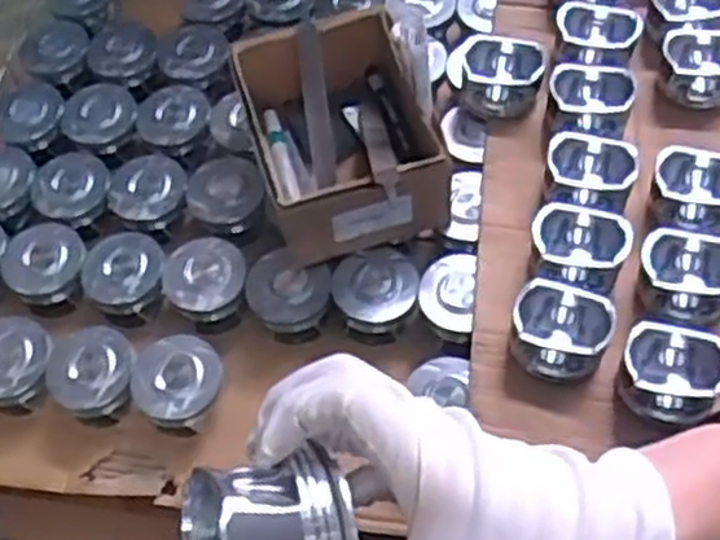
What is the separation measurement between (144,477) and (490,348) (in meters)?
0.308

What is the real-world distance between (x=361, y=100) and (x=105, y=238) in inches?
10.65

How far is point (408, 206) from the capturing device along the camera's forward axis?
0.772 metres

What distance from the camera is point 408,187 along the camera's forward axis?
29.02 inches

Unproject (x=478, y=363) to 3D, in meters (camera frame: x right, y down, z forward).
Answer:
(0.095, 0.075, 0.736)

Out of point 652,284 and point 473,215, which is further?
point 473,215

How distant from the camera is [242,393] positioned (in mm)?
778

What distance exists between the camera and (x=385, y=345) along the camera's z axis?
0.801 meters

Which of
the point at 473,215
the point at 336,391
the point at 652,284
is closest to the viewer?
the point at 336,391

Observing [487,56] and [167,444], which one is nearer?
[167,444]

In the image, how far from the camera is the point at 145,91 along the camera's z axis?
3.074 ft

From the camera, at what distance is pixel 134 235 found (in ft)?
2.746

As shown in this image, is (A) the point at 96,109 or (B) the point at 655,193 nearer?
(B) the point at 655,193

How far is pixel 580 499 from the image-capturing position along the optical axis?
0.328m

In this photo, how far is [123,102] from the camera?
91.0cm

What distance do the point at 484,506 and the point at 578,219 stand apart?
0.479 m

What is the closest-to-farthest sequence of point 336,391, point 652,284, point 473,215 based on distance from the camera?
point 336,391, point 652,284, point 473,215

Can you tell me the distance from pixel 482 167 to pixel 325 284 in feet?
0.602

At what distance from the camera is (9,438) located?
0.784 m

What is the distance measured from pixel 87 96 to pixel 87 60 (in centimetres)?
6.1

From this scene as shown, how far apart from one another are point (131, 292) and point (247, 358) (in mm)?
117

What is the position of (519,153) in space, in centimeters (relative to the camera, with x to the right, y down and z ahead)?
(14.7, -10.7, 83.9)

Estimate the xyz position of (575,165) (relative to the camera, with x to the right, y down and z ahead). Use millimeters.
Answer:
(188, -91, 796)
